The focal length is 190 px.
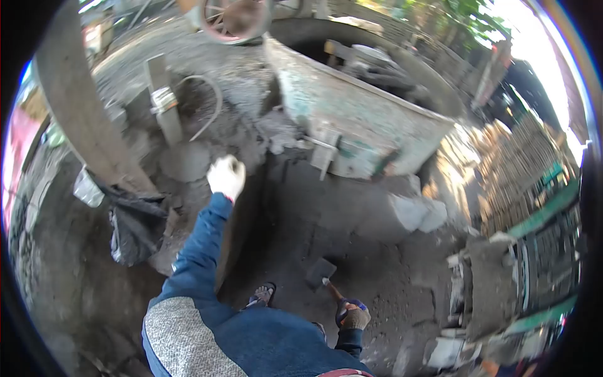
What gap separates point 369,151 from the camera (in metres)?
0.943

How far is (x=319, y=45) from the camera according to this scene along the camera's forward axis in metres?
1.362

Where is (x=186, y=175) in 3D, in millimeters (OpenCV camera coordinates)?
(-494, -64, 740)

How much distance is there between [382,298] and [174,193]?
162.2 centimetres

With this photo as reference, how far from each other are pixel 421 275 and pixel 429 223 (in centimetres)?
50.1

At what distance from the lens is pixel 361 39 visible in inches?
52.80

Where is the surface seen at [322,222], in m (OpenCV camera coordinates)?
(0.185, 0.255, 1.503)

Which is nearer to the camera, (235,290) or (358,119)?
(358,119)

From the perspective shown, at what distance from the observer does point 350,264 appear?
1440 millimetres

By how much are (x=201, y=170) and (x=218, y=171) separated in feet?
1.176

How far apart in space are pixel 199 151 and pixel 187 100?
0.941ft

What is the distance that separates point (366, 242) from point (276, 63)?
1.444m

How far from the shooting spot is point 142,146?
577mm

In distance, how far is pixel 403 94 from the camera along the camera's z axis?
3.597 ft

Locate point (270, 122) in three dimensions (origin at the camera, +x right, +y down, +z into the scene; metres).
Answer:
(-0.158, -0.374, 1.011)

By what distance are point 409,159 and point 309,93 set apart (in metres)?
0.707

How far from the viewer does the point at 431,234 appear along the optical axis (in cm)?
154.4

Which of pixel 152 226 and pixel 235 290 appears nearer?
pixel 152 226

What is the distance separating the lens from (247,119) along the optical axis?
98.1 cm

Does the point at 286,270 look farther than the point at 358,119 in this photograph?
Yes

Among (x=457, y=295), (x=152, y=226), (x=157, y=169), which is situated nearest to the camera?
(x=152, y=226)

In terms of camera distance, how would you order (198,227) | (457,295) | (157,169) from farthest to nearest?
(457,295) → (157,169) → (198,227)

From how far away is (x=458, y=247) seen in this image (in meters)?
1.398
